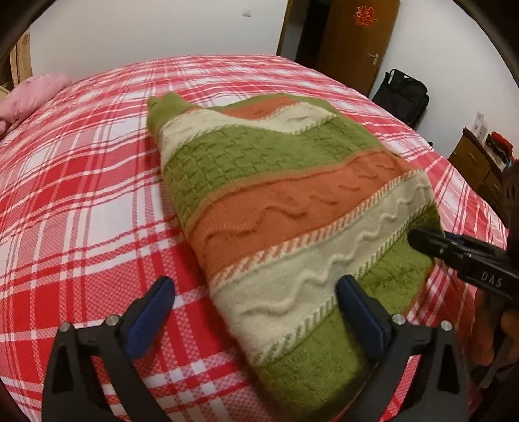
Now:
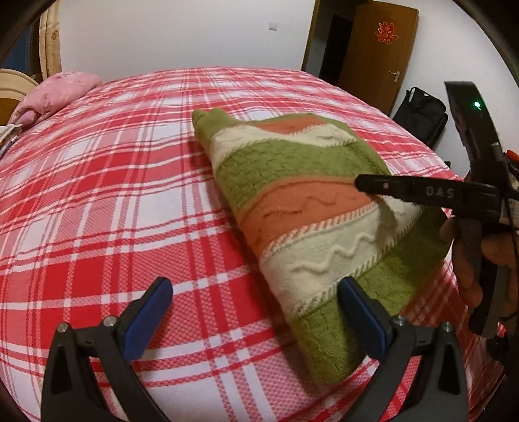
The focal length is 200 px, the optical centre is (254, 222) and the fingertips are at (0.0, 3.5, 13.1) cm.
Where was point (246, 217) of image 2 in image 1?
[191, 235]
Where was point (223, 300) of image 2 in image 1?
[180, 329]
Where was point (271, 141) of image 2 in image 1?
[226, 129]
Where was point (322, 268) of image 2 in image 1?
[285, 306]
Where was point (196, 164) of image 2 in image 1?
[150, 162]
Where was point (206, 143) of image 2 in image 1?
[156, 138]
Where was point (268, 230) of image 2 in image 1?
[212, 258]
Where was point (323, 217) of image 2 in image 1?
[287, 236]
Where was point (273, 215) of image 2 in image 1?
[218, 236]
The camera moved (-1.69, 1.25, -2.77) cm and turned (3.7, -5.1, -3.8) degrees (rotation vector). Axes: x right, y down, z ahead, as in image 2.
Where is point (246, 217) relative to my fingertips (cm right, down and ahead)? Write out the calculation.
Match in image 1: (191, 235)
Lens distortion: small
With the camera's turn undone = (191, 235) rotated by (-3.7, 5.1, 3.8) degrees = (209, 244)
Shift in x = 209 - 246 = -37 px
Pixels from centre = 209 - 254 = -45 px
Depth = (focal length * move right - pixels from centre * move ahead) / shift = (200 * (-1.69) - (-45) * (-2.77)) / (-37) = (-338 - 124.65) / (-37) = -462.65 / (-37) = 12.5 cm
Right of the camera = (x - centre x) * depth / focal length = (246 - 254) * 12.5 / 200 = -0.5 cm
Down from the camera = (y - centre y) * depth / focal length = (217 - 222) * 12.5 / 200 = -0.3 cm
From the fingertips = (right, down, depth) - fingertips = (-0.5, -0.3, 12.5) - (0.0, 3.5, 13.1) = (-0.5, -3.8, -0.6) cm
Between the fingers? no
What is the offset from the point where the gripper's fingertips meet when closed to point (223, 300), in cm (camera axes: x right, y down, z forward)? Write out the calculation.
Match in image 1: (180, 329)
Lens distortion: too large to triangulate
Depth by eye: about 12.2 cm
Right of the camera: about -2.0 cm
Down from the camera: about 5.1 cm
From the fingertips = (right, down, depth) - fingertips = (-2.0, 5.1, 12.2) - (0.0, 3.5, 13.1) = (-2.0, 1.6, -0.9) cm
Between the fingers? maybe
